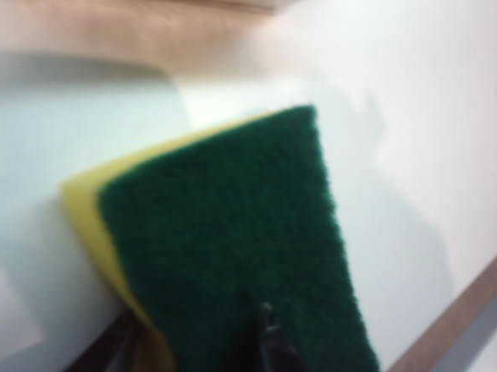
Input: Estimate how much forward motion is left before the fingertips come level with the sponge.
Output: roughly 2cm
